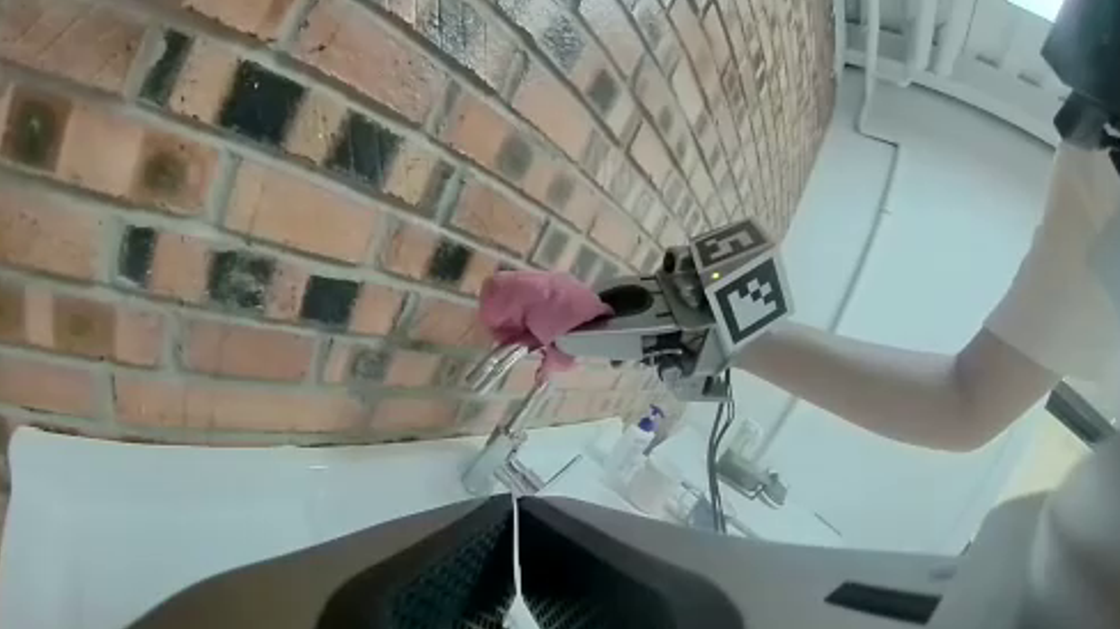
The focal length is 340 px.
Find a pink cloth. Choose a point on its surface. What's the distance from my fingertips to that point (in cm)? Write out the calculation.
Where the fingertips would meet: pixel (548, 478), depth ≈ 11.0 cm
Pink cloth: pixel (522, 308), depth ≈ 29.5 cm
Forward = object depth − fingertip depth = 29.5 − 11.0 = 18.5 cm
Right of the fingertips ≈ -1.0 cm
Down from the fingertips ≈ -6.3 cm
Distance = √(forward² + right² + down²) = √(18.5² + (-1.0)² + (-6.3)²) = 19.6 cm
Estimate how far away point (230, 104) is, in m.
0.155
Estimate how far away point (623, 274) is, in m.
0.544
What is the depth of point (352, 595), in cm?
5.1
